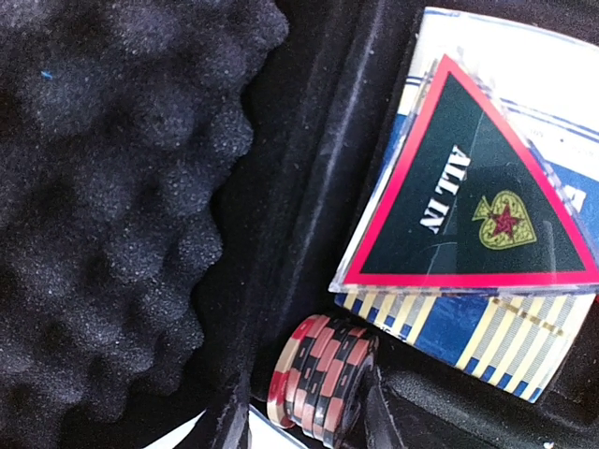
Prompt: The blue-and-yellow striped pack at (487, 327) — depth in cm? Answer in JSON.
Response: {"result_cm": 6.5}

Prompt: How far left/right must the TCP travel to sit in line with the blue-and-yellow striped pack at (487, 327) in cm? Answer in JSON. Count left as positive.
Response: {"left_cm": -4.3}

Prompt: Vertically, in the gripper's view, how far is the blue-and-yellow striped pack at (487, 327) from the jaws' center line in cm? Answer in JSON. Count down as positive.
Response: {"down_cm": -3.6}

